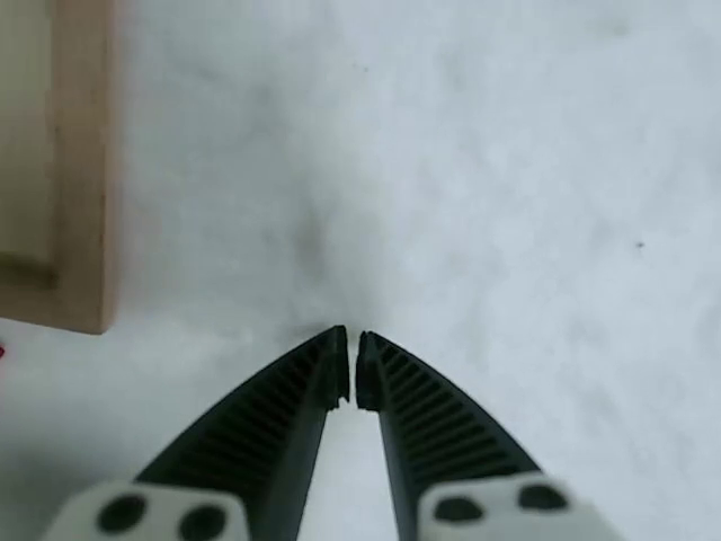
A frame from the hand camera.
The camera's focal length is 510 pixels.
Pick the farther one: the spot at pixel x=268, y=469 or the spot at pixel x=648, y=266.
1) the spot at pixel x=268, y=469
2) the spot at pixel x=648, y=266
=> 2) the spot at pixel x=648, y=266
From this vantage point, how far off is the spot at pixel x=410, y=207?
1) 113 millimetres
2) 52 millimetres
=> 1) 113 millimetres
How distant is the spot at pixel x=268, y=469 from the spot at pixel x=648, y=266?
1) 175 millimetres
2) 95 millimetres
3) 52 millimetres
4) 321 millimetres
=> 2) 95 millimetres
